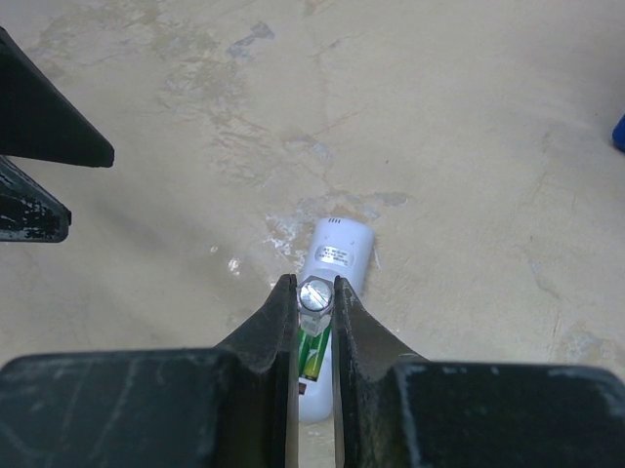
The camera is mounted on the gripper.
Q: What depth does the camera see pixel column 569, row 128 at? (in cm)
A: 32.3 cm.
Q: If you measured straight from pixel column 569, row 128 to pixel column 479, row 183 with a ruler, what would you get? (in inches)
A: 3.9 in.
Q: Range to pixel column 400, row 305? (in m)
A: 0.276 m.
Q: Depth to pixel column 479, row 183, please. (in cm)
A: 31.0 cm.
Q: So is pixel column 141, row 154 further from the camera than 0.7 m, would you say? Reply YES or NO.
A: NO.
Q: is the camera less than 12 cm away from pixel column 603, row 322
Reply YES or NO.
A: NO.
